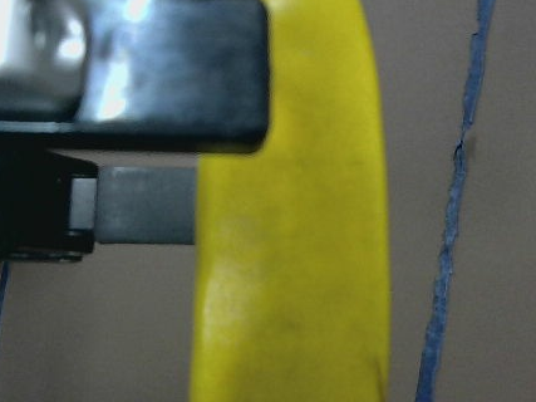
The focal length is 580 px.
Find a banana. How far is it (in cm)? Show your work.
Pixel: (288, 388)
Edges: (197, 199), (385, 206)
Apparent size = sqrt((385 - 197)^2 + (206 - 199)^2) = 188 px
True size: about 3.9 cm
Distance from the camera = focal length * true size / apparent size = 580 * 3.9 / 188 = 12.0 cm
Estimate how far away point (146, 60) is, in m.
0.082
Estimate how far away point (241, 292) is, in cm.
11.3
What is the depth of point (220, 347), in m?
0.112
